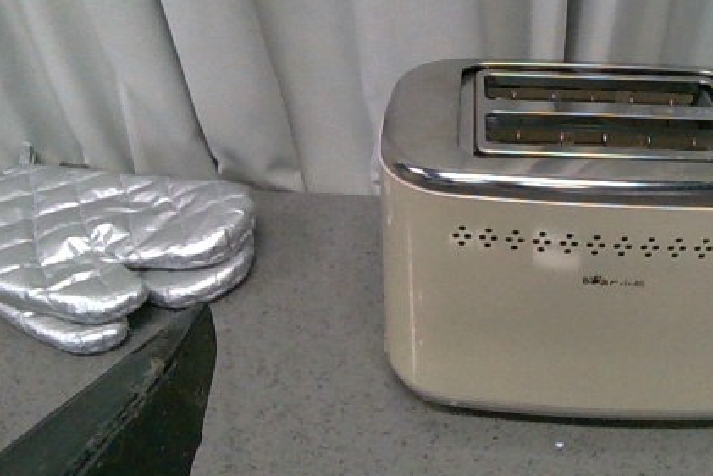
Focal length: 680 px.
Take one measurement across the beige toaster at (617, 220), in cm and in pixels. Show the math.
Actual size ≈ 22.2 cm
Edges: (610, 417), (623, 67)
Size in pixels = √((623 - 610)² + (417 - 67)²) = 350 px
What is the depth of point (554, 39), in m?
0.55
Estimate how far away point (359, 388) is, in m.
0.44
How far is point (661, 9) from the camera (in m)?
0.58
